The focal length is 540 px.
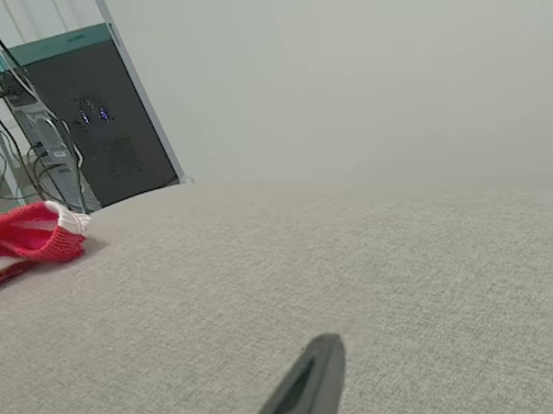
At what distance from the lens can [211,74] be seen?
856 millimetres

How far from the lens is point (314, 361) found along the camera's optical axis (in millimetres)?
95

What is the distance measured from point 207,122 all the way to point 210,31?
156mm

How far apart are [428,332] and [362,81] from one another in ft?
1.72

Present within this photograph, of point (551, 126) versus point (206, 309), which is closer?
point (206, 309)

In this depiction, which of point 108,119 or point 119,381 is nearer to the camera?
point 119,381

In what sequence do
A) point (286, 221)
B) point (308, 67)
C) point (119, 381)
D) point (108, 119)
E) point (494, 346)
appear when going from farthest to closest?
point (108, 119), point (308, 67), point (286, 221), point (119, 381), point (494, 346)

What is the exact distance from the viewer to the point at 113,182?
1.45 meters

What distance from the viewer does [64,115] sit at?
1366 millimetres

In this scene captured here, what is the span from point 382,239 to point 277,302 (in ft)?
0.23

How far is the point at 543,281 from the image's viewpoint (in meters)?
0.20

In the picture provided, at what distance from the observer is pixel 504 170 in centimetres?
60.2

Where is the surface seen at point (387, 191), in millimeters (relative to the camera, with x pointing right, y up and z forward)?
(76, 12, 383)

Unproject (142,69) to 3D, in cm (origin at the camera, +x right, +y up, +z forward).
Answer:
(-19.6, 21.1, 96.0)

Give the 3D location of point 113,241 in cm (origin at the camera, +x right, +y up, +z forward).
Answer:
(-11.9, -2.7, 46.7)

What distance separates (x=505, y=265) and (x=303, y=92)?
1.843 ft

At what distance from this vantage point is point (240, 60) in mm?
807

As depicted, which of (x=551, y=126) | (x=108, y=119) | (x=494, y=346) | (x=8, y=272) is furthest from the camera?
(x=108, y=119)

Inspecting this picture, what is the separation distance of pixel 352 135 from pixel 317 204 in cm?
36.0

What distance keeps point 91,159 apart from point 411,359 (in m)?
1.31

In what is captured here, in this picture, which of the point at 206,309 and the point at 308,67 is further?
the point at 308,67

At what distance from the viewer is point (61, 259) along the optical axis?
443 millimetres

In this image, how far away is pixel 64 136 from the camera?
1.37 meters
